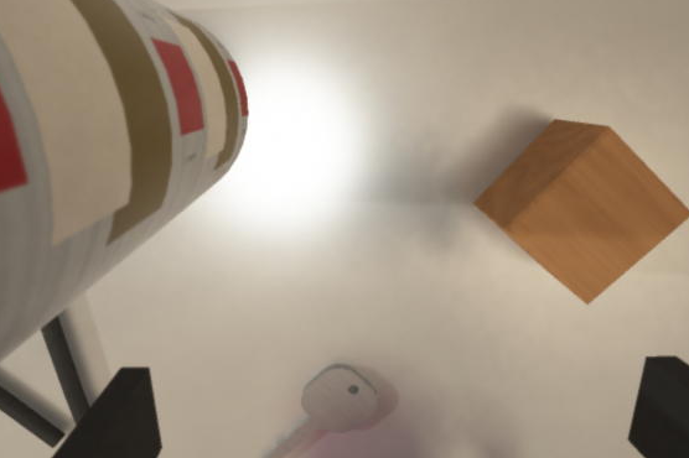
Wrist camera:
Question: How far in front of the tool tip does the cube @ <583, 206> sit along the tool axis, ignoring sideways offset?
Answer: Close to 3.7 centimetres.

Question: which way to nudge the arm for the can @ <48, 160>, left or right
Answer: Left for the can @ <48, 160>.

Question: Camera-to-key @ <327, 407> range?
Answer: Its depth is about 18.9 centimetres.

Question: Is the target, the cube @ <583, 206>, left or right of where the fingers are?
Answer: Pretty sure it's right.

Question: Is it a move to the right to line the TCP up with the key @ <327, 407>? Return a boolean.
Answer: False

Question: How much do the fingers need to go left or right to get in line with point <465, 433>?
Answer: Roughly 4.2 centimetres to the right.

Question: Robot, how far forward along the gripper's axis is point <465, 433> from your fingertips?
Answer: 7.4 centimetres or so.

